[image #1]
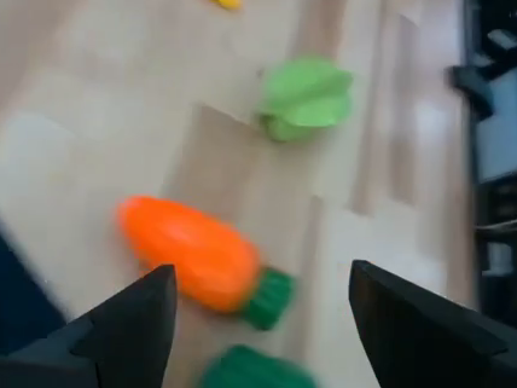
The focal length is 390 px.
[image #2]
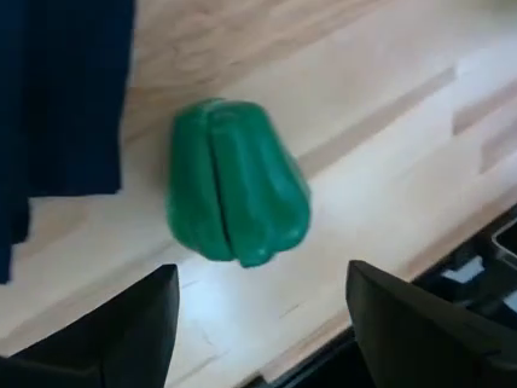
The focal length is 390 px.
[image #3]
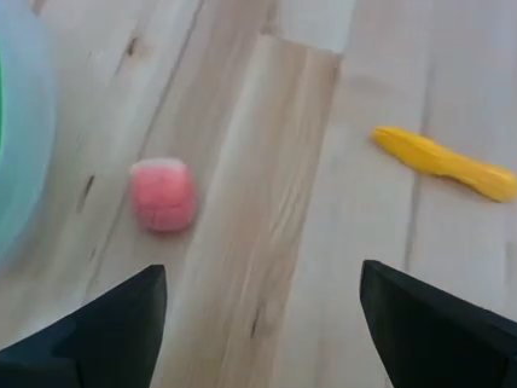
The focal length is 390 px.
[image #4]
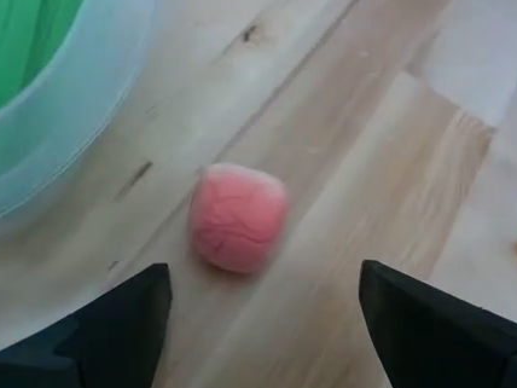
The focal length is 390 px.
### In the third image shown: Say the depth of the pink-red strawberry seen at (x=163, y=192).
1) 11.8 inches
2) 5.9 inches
2)

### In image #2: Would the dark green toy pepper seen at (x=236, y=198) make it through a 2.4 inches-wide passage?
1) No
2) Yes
2)

